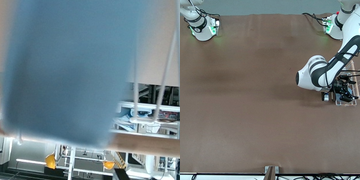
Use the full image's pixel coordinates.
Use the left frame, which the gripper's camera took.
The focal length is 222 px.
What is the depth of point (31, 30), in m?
0.125
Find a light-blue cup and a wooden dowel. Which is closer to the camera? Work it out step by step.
Light-blue cup: pixel (75, 49), depth ~ 12.9 cm
Wooden dowel: pixel (175, 148), depth ~ 15.3 cm
Comparison: 12.9 < 15.3
Closer to the camera: light-blue cup
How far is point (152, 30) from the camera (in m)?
0.359
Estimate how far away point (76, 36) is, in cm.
12.9
